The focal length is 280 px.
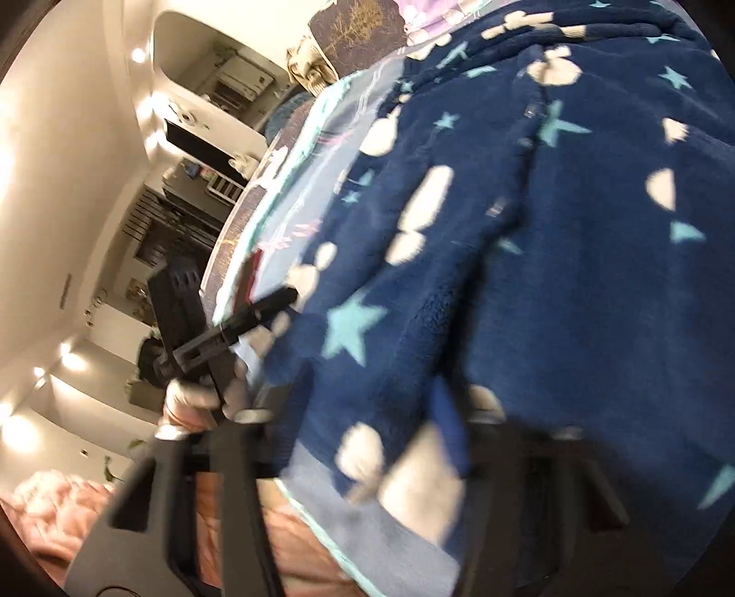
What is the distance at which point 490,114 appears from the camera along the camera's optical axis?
0.606ft

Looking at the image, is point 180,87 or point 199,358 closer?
point 199,358

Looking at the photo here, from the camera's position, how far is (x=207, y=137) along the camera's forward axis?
286.3 centimetres

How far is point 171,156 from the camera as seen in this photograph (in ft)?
11.349

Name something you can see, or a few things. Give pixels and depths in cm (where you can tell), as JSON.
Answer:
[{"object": "pink quilt", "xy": [51, 505]}, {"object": "garment", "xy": [528, 230], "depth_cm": 11.3}]

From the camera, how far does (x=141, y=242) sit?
4.461 metres

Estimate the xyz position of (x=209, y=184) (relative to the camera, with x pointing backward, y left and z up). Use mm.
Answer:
(-3816, 2559, 1716)

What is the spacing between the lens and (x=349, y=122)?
663 mm

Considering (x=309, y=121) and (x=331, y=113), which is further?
(x=309, y=121)

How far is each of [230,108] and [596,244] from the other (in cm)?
402.3

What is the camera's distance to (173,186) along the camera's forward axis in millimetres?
3626

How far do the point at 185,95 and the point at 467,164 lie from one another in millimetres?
3581

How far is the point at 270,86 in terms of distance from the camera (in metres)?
3.055

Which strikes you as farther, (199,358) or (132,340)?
(132,340)

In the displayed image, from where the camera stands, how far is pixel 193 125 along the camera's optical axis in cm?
264.0

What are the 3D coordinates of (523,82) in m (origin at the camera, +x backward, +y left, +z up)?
(-0.156, -0.126, 0.169)

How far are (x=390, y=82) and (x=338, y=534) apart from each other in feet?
2.828

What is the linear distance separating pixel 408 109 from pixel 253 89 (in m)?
4.132
